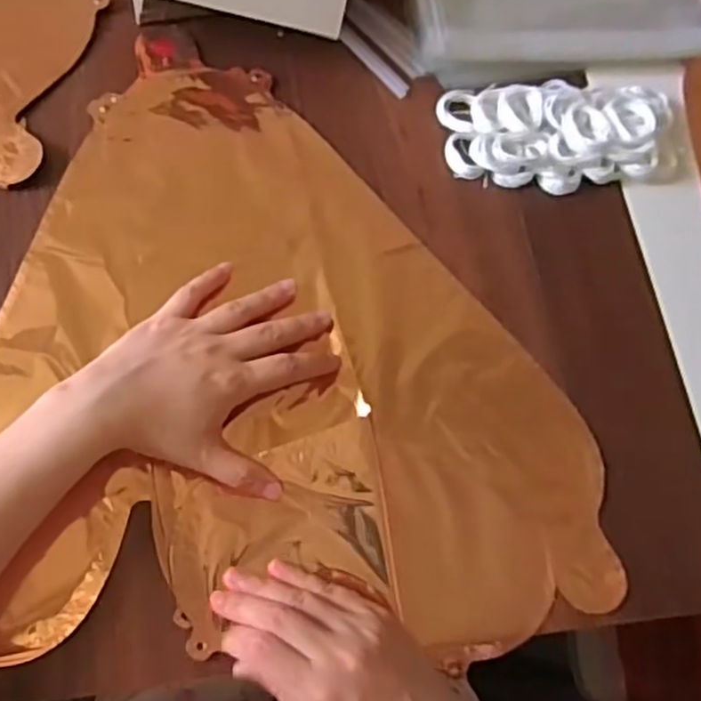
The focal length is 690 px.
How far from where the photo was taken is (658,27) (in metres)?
0.566

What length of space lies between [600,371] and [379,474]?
157 millimetres

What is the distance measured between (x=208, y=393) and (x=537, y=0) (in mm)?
388

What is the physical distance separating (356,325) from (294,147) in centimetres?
13.2

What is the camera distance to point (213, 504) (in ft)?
1.247

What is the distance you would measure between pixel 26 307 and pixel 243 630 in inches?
9.15

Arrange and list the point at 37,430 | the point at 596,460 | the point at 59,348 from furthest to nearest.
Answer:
the point at 596,460
the point at 59,348
the point at 37,430

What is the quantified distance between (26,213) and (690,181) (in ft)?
1.462

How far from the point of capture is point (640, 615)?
0.412 metres

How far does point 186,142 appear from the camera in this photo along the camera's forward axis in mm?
464

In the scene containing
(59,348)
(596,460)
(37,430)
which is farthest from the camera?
(596,460)

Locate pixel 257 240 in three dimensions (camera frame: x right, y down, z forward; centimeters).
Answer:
(-6.1, -7.0, 44.8)

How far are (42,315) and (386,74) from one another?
29.3 centimetres

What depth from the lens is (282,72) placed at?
499 millimetres

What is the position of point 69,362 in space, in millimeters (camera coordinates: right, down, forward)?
(-169, 7, 394)

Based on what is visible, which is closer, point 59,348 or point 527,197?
point 59,348

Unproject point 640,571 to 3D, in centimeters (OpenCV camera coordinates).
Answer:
(16.2, 12.8, 42.0)

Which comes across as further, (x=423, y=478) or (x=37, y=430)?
(x=423, y=478)

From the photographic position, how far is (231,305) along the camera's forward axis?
0.410 metres

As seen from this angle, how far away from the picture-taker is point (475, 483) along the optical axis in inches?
16.47

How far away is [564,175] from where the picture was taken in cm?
50.1

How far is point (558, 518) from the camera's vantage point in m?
0.420

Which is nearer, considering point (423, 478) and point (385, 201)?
point (423, 478)
